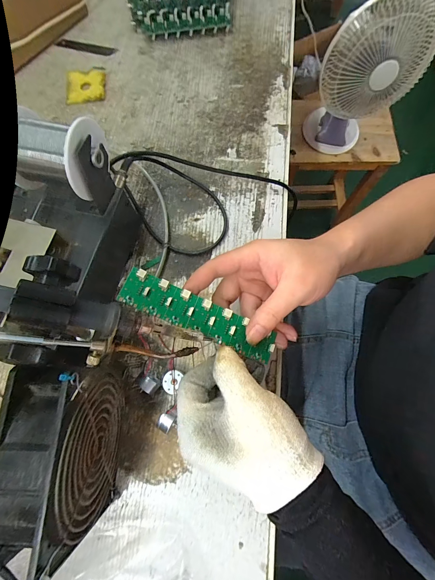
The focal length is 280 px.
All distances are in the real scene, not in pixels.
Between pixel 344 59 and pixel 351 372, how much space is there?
1.798 ft

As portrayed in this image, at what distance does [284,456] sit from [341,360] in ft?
0.798

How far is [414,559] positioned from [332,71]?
2.521 feet

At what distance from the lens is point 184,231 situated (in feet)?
1.123

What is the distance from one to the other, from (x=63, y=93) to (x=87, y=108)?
49 mm

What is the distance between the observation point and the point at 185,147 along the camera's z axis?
1.243ft

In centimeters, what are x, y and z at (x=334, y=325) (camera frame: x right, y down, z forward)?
(17.0, 5.1, 40.1)

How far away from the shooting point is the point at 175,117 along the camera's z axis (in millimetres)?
391

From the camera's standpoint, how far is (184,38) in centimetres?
42.9

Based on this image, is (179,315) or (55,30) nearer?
(179,315)

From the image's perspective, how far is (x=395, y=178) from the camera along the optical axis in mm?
1205

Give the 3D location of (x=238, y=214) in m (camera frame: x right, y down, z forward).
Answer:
(0.027, -0.095, 0.347)

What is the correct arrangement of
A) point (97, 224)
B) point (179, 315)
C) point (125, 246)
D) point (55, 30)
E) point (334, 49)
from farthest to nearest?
point (334, 49) > point (55, 30) > point (125, 246) > point (97, 224) > point (179, 315)

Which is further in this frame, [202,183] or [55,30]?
[55,30]

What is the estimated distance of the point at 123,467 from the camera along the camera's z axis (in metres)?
0.267

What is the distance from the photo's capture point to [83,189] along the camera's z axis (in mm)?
240

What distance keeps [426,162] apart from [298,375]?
1.262m

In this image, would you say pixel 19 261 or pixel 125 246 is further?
pixel 125 246

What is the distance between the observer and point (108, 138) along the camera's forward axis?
38.4cm

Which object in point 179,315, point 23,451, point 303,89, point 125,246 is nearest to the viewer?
point 23,451

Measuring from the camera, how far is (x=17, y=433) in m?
0.172

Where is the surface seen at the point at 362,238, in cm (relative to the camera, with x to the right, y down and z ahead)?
(14.1, -5.0, 26.7)

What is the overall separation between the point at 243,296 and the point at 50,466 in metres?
0.191
